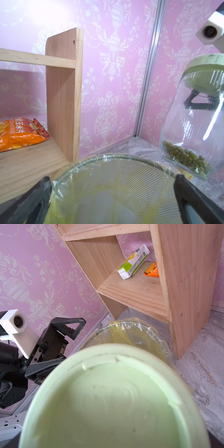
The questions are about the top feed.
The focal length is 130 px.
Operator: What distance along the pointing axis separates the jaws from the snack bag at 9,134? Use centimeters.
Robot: 18.1
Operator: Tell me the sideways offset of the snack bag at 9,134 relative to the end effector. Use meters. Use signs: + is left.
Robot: +0.247
